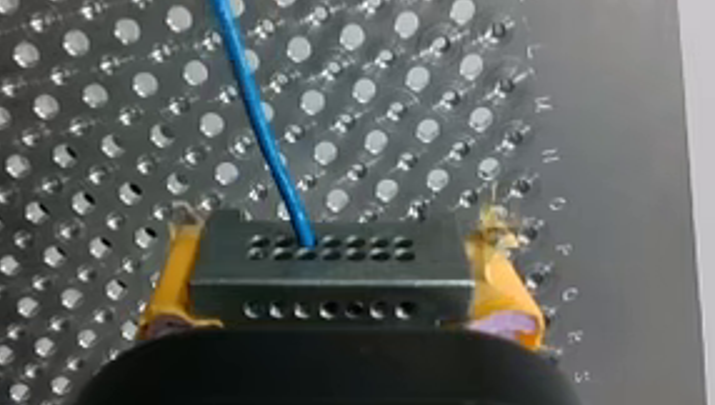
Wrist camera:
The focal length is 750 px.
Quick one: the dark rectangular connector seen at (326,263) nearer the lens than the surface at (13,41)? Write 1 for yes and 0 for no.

1

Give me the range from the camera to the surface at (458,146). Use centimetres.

28.8 centimetres.

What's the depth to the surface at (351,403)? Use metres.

0.077 metres.

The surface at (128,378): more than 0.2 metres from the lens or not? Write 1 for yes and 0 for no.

0

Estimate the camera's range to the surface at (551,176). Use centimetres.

29.0 centimetres.

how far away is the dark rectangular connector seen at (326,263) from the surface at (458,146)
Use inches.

7.0 inches.

